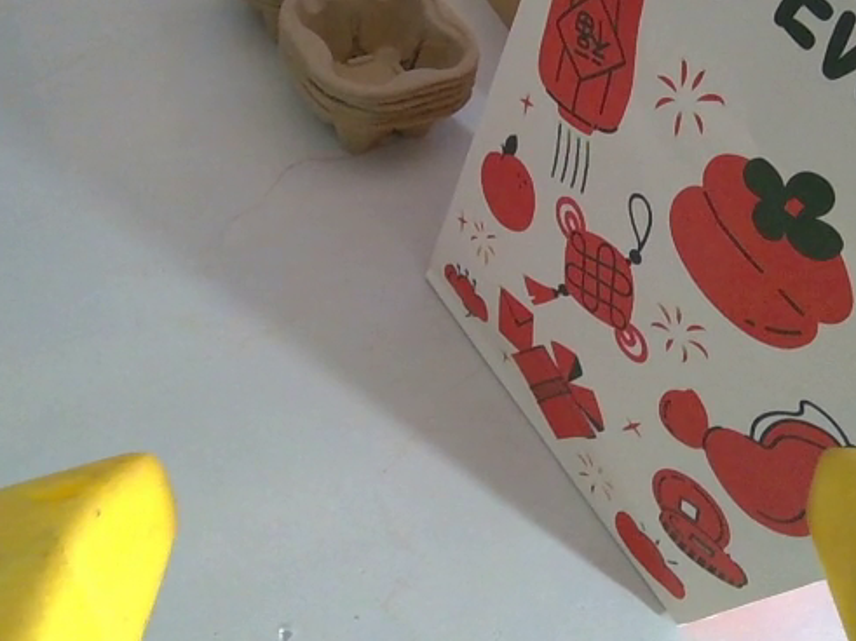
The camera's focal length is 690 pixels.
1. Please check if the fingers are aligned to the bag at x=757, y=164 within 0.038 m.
no
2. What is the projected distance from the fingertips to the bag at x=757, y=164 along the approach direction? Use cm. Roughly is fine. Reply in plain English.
The axial distance from the jaws to the bag at x=757, y=164 is 10 cm.
